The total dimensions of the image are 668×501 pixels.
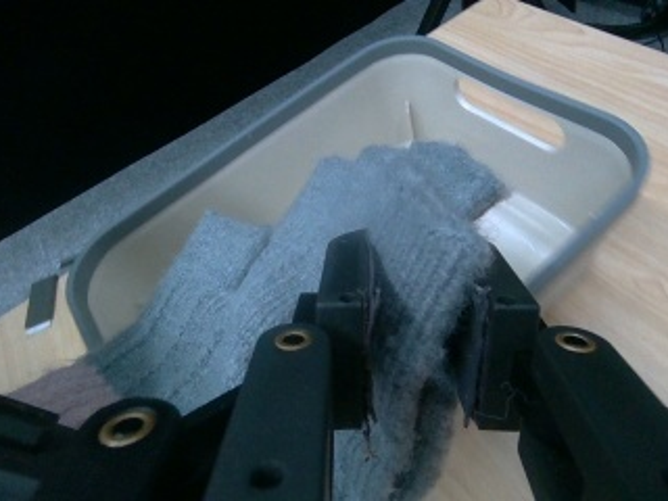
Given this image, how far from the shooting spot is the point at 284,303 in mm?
134

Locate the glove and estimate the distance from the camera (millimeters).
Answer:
[380,197], 127 millimeters

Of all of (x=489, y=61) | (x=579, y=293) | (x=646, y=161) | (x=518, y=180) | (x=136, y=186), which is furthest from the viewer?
(x=136, y=186)

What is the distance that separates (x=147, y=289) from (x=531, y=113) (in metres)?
0.26

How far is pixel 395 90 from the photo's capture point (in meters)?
0.33

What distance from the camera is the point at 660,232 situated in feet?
0.88

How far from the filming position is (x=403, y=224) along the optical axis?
0.357 feet

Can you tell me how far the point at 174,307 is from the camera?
0.16m

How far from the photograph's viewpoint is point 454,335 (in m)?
0.09

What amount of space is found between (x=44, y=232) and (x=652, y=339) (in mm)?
1587

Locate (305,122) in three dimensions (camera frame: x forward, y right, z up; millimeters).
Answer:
(303, -18, 85)

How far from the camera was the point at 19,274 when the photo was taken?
4.445 ft

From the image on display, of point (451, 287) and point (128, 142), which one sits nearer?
point (451, 287)

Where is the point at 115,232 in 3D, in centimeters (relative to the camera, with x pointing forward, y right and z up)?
(27.3, -12.7, 1.0)

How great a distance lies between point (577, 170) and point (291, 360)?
24.2 centimetres

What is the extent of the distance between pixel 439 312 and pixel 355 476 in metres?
0.04

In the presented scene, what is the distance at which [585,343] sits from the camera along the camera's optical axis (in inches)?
2.71

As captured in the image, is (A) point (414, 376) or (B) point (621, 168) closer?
(A) point (414, 376)

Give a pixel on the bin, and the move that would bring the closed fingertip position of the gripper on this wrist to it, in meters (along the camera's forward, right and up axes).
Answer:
(587, 120), offset (0.113, 0.115, 0.074)
